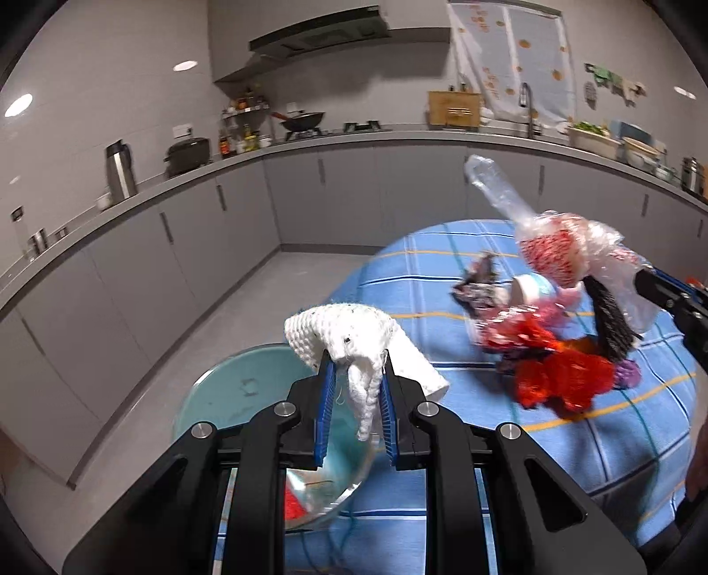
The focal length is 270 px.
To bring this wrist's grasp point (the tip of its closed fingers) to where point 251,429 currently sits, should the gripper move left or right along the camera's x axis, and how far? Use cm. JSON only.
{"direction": "left", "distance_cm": 2.9}

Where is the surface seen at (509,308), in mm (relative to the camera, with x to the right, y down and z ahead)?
(175, 20, 274)

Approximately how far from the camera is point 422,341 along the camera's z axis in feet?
0.920

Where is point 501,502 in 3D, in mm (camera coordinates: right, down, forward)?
(38, 55, 47)

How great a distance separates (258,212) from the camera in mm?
1637

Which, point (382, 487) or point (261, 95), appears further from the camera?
point (261, 95)

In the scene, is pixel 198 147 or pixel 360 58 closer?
pixel 198 147

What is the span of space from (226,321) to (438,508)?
1498mm

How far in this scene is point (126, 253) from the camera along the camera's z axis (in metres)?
0.818

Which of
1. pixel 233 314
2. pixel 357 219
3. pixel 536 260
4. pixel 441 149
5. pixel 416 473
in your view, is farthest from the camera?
pixel 357 219

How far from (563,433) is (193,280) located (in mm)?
1457

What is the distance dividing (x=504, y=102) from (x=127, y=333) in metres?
2.560

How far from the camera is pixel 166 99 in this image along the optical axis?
3.872 ft

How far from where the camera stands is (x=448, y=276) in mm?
382

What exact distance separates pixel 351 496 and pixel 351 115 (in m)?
2.161

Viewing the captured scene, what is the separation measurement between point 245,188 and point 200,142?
41.9 cm

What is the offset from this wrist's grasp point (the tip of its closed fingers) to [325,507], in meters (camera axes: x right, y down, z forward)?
(-0.023, 0.134, 0.033)

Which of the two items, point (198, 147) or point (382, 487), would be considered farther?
point (198, 147)

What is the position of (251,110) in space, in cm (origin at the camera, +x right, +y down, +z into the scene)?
(-82.7, -144.7, 173.2)

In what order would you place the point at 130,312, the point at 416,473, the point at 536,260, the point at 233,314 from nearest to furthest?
the point at 536,260
the point at 416,473
the point at 130,312
the point at 233,314

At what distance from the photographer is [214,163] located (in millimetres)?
1189

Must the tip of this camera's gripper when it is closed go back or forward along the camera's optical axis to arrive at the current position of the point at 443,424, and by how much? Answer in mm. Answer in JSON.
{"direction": "back", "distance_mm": 61}

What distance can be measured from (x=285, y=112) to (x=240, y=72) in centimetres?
54.1

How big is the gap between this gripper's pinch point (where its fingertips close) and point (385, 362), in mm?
25

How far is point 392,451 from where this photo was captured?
69 millimetres

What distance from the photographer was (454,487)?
4.8 centimetres

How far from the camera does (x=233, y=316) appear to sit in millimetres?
1392
